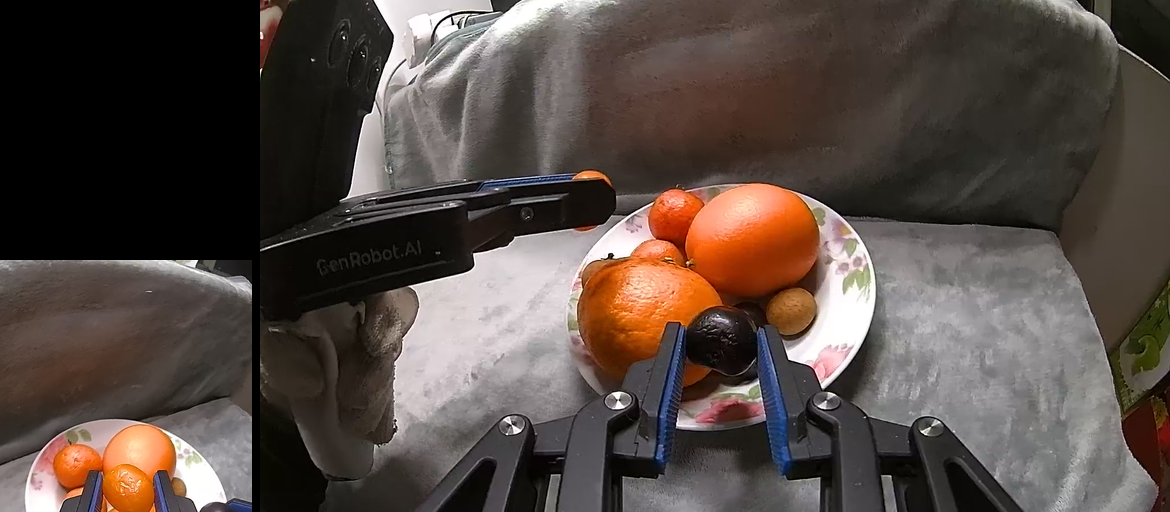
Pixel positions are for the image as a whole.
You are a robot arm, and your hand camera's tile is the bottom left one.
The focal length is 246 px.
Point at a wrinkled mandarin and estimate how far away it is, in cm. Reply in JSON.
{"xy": [128, 494], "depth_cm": 11.1}
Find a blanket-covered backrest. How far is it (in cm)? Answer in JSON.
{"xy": [12, 328], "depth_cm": 14.8}
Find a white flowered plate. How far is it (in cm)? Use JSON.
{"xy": [37, 489], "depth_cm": 18.1}
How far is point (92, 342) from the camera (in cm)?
19.9
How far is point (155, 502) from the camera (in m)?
0.108
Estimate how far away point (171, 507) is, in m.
0.089
